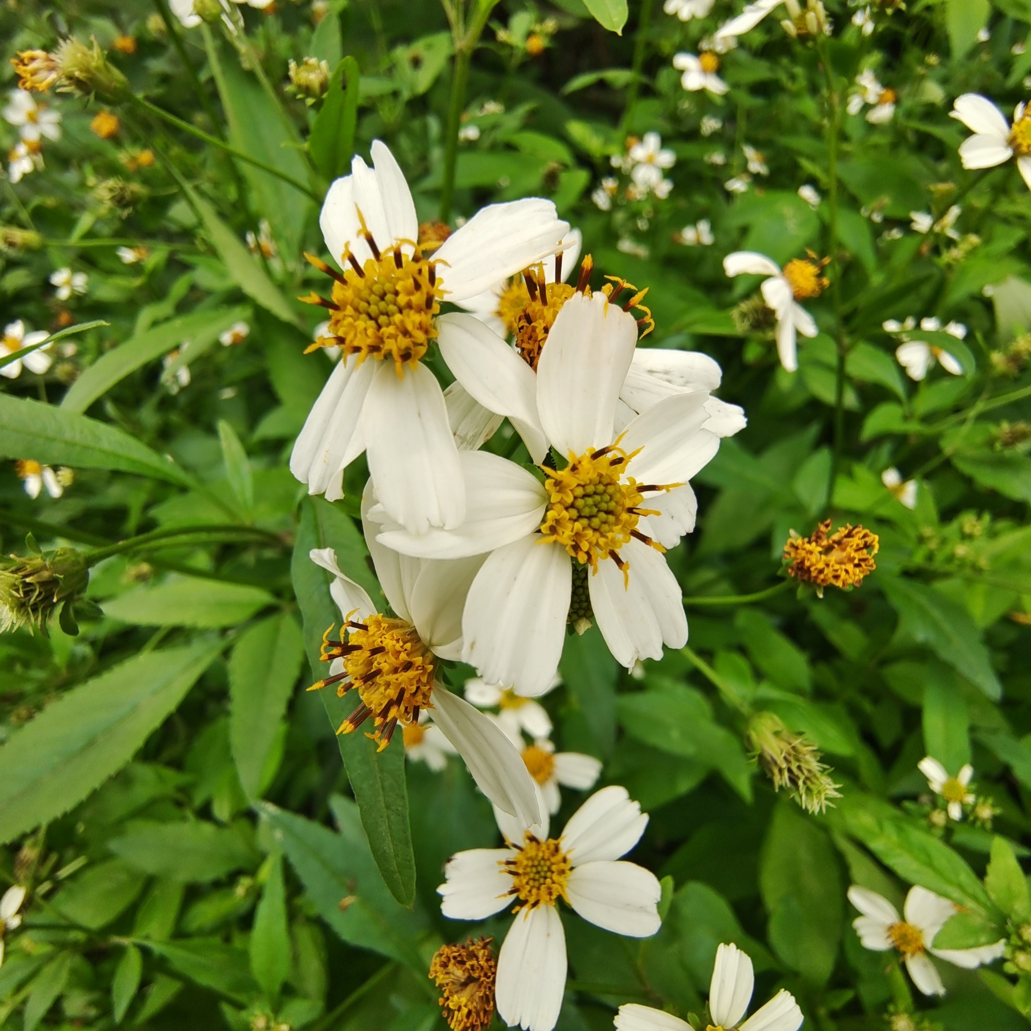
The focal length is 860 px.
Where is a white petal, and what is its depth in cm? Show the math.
Pixel: (486, 511)
Edge pixels: (403, 552), (537, 480)
Size in the image = √((537 − 403)² + (552 − 480)²) = 152 px
Physical size ≈ 1.4 cm
Distance = focal length × physical size ÷ size in the image = 860 × 1.4 ÷ 152 = 7.9 cm
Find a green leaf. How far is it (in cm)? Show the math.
Pixel: (356, 749)
Edge pixels: (310, 498), (402, 903)
Size in the image = √((402 − 310)² + (903 − 498)²) = 415 px
Physical size ≈ 4.0 cm
Distance = focal length × physical size ÷ size in the image = 860 × 4.0 ÷ 415 = 8.3 cm
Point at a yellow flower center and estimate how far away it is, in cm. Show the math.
Pixel: (383, 305)
Edge pixels: (302, 299), (442, 295)
Size in the image = √((442 − 302)² + (299 − 295)²) = 140 px
Physical size ≈ 1.3 cm
Distance = focal length × physical size ÷ size in the image = 860 × 1.3 ÷ 140 = 8.0 cm
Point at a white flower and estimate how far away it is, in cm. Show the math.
Pixel: (595, 457)
Edge pixels: (524, 692), (629, 314)
Size in the image = √((629 − 524)² + (692 − 314)²) = 392 px
Physical size ≈ 3.6 cm
Distance = focal length × physical size ÷ size in the image = 860 × 3.6 ÷ 392 = 7.9 cm
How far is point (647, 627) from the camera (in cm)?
7.8
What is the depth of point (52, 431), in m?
0.098
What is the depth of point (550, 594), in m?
0.076
